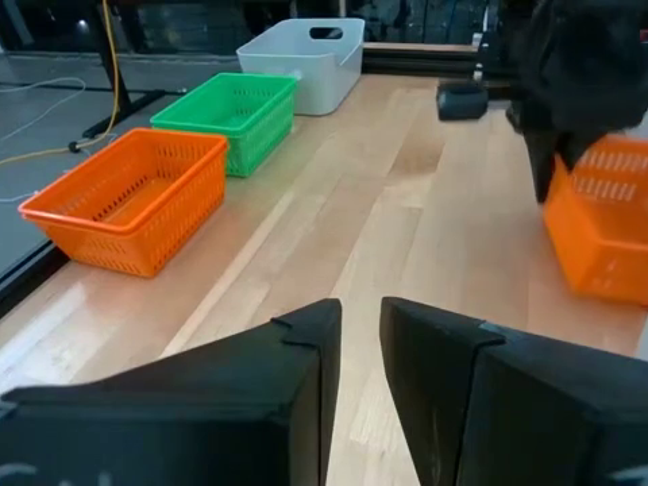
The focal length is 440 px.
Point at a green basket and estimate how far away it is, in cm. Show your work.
Position in the image: (239, 107)
Edges: (199, 86), (281, 138)
Span in pixels = sqrt((281 - 199)**2 + (138 - 86)**2) = 97 px
Physical span ~ 11.9 cm
Depth = focal length * physical span / span in pixels = 440 * 11.9 / 97 = 54.0 cm
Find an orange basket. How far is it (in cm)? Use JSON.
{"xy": [122, 211], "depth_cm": 44.8}
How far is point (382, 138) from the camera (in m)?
0.57
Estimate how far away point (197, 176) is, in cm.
39.8
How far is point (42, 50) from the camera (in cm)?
372.4
